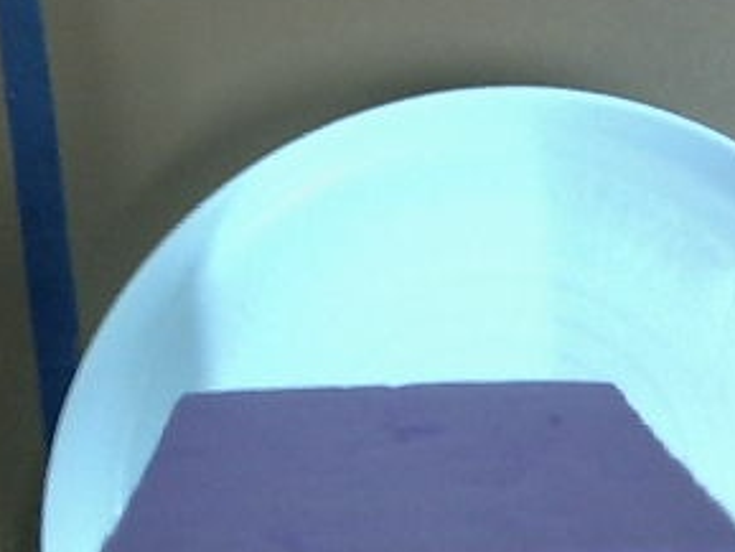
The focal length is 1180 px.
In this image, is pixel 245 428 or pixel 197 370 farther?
pixel 197 370

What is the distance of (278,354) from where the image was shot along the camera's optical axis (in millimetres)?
253

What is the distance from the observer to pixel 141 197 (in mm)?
251

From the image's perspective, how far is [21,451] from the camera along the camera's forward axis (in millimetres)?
262

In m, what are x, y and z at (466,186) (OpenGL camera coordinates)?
(0.021, 0.019, -0.250)

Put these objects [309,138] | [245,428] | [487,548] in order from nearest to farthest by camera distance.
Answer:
[487,548] → [245,428] → [309,138]

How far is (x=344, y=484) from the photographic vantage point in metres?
0.135

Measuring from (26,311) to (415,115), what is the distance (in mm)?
94

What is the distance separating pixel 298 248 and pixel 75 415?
5.7cm

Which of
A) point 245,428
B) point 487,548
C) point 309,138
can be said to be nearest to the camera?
point 487,548

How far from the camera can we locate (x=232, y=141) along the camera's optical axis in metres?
0.250

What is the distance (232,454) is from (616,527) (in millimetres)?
46

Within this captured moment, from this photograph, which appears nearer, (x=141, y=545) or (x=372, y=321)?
(x=141, y=545)

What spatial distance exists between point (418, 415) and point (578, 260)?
111mm

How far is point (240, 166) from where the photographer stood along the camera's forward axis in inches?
9.91

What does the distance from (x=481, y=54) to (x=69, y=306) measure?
105 mm

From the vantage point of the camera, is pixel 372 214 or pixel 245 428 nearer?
pixel 245 428

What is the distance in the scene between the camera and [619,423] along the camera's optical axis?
0.148m

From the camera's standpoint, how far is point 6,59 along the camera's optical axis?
0.243 m

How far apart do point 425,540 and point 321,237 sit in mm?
133

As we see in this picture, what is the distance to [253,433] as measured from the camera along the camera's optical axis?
150 millimetres

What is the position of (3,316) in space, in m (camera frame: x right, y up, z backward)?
(-0.079, -0.009, -0.255)

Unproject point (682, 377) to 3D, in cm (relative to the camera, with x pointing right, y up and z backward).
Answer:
(6.8, -2.2, -26.2)
